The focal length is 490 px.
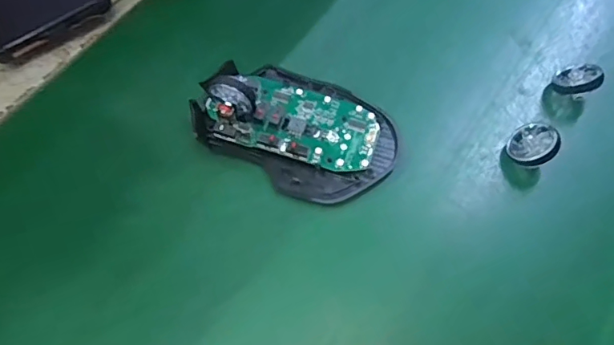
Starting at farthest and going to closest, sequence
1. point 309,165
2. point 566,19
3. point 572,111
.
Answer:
1. point 566,19
2. point 572,111
3. point 309,165

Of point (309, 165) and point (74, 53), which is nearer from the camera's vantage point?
point (309, 165)

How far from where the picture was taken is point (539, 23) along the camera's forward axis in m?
0.34

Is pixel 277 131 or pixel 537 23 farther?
pixel 537 23

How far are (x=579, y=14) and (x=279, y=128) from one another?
228 millimetres

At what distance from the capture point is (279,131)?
0.903 feet

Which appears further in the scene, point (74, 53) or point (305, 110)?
point (74, 53)

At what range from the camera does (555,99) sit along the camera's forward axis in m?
0.30

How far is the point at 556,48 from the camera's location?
0.32m

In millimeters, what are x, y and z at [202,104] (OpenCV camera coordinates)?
(-61, -40, 284)

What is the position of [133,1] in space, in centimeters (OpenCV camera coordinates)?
(-12.0, -11.9, 33.7)

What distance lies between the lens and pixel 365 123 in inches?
11.06

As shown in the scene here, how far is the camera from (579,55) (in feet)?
1.03

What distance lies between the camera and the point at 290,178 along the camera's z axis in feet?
0.89

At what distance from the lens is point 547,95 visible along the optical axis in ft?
0.98

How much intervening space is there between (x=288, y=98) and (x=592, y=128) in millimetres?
181

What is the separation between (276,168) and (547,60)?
19.0 centimetres

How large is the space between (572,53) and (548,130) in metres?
0.08

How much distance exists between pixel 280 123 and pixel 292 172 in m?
0.03

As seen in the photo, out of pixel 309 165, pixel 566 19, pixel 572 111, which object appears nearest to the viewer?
pixel 309 165

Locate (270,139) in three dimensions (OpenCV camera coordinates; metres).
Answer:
(-0.020, -0.018, 0.267)

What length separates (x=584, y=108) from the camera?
0.30 meters

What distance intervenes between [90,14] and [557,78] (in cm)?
29.1
